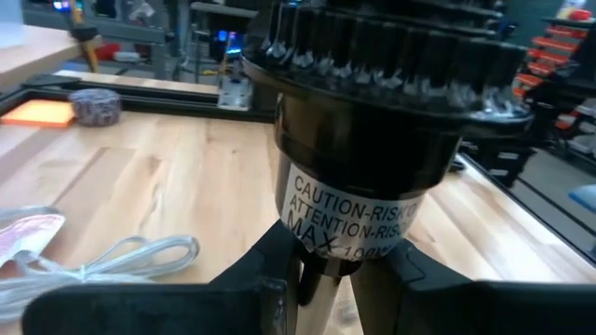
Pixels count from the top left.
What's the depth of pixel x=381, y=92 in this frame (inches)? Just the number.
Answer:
2.0
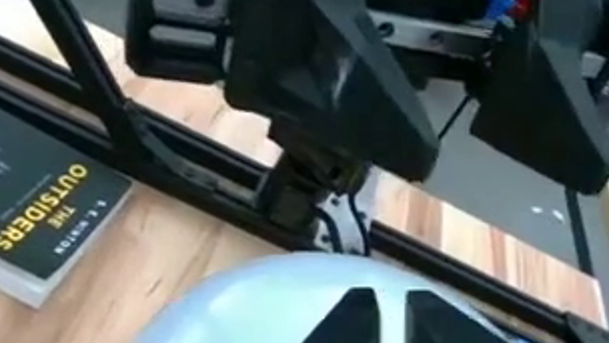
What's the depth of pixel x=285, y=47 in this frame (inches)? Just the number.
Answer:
7.7
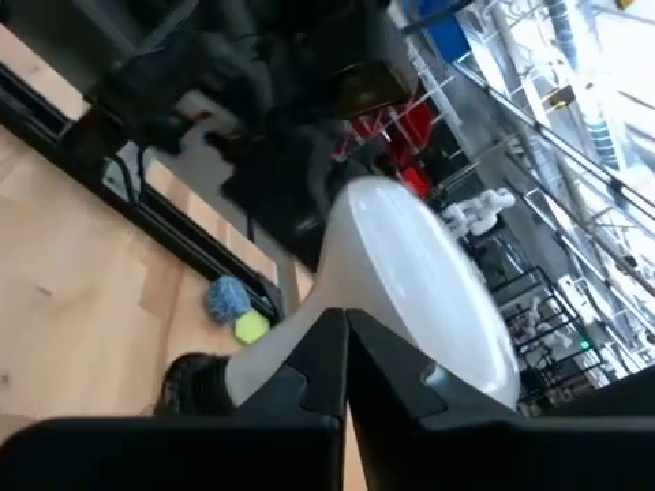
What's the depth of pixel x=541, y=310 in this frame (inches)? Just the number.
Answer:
209.7
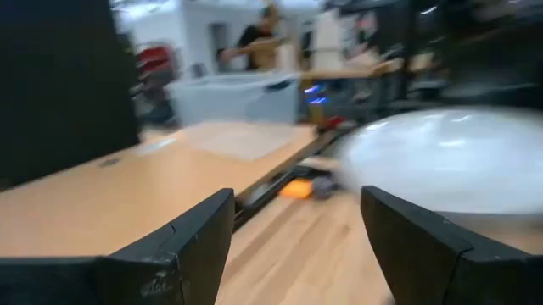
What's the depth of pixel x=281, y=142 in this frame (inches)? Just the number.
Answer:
42.2
